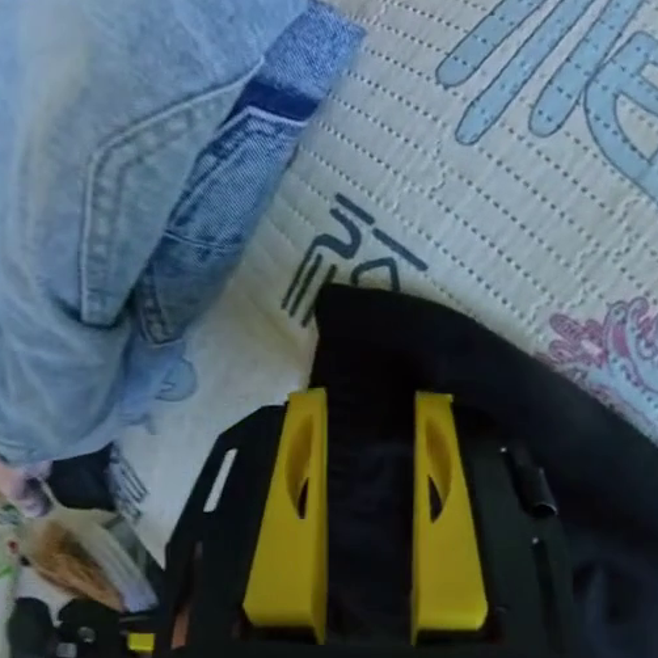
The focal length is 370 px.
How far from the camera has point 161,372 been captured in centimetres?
22.7

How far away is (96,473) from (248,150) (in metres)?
0.35

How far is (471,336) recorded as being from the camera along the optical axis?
13.8cm

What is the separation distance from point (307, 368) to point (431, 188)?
102 mm

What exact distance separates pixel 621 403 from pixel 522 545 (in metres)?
0.09

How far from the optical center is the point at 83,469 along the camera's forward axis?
0.32 m

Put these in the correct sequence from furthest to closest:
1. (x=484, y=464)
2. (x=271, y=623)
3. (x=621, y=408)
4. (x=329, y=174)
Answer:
(x=329, y=174) → (x=621, y=408) → (x=484, y=464) → (x=271, y=623)

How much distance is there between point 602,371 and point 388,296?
0.296ft

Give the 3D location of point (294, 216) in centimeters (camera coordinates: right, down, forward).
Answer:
(-1.7, -5.3, 17.4)

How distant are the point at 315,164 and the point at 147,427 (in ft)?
0.78

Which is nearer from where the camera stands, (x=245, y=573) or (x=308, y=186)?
(x=245, y=573)

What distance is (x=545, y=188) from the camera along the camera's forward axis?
0.12 meters

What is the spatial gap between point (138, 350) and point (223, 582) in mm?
166

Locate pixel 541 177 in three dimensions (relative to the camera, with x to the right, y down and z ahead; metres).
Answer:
(0.075, -0.059, 0.119)

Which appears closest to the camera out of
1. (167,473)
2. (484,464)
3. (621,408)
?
(484,464)

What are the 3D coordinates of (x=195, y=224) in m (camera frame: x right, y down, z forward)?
(-0.058, -0.047, 0.159)

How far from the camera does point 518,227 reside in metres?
0.13

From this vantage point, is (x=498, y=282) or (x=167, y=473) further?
(x=167, y=473)

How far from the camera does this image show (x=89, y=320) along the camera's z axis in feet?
0.45

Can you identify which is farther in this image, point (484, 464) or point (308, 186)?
point (308, 186)

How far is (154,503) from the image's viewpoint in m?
0.30

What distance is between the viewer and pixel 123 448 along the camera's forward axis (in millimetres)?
308

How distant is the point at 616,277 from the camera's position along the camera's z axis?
110 mm
